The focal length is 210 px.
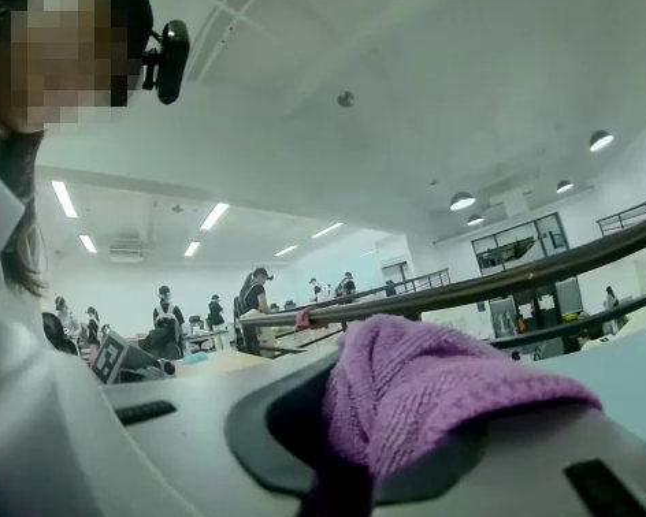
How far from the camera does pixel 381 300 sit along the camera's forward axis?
32.73 inches

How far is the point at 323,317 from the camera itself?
106.8cm

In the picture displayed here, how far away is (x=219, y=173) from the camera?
1959 millimetres

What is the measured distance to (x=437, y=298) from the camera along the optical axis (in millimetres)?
650

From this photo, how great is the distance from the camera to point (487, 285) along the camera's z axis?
0.527 m
